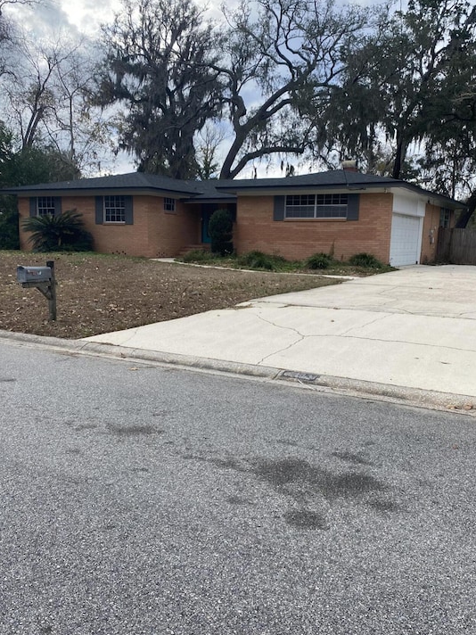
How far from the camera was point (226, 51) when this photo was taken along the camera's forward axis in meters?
37.7

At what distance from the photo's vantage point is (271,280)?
16.2 meters

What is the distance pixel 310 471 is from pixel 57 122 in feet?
150

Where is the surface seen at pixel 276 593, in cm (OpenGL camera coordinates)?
(18, -129, -247)

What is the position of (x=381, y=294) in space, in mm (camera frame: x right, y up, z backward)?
(3582, 561, -13302)

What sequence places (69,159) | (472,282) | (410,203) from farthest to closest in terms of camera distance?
(69,159)
(410,203)
(472,282)

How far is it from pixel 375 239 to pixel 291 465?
18785 millimetres

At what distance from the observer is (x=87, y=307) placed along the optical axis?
35.2ft

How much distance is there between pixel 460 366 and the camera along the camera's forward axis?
21.4 ft

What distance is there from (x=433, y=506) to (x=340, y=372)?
3.10 meters

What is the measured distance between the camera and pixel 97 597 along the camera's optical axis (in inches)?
96.3

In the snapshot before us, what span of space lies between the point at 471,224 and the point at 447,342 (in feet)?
179

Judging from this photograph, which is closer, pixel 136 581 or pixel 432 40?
pixel 136 581

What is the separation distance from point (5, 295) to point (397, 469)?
1063 centimetres

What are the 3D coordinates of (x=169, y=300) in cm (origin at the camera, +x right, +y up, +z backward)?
(-147, 37, -1169)

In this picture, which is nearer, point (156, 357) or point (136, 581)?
point (136, 581)

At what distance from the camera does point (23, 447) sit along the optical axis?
4.16 meters

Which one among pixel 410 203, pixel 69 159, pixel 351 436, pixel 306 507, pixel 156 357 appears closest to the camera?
pixel 306 507

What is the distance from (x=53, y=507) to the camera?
3.24 meters

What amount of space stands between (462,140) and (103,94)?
949 inches

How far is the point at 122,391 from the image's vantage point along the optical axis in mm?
5737

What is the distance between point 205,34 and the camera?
3762 cm
